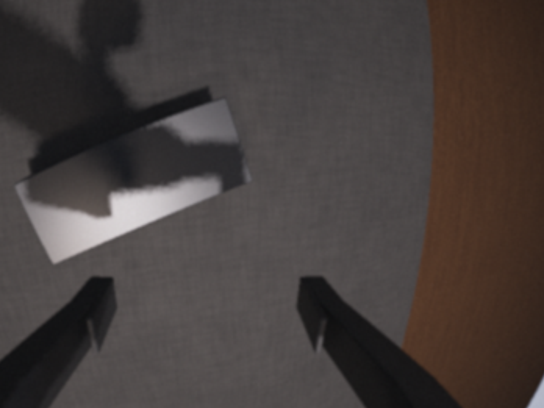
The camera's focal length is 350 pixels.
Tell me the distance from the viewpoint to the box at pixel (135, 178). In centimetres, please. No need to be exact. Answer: That's 19 centimetres.
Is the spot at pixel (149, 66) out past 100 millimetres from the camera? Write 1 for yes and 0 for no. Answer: 1
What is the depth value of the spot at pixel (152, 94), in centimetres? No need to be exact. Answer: Depth: 22 centimetres.
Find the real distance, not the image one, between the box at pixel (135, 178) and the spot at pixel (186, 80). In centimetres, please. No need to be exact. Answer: They're about 9 centimetres apart.
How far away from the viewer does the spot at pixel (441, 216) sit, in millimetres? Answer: The spot at pixel (441, 216) sits about 1418 millimetres away.
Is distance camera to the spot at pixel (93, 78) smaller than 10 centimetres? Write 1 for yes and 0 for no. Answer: 0
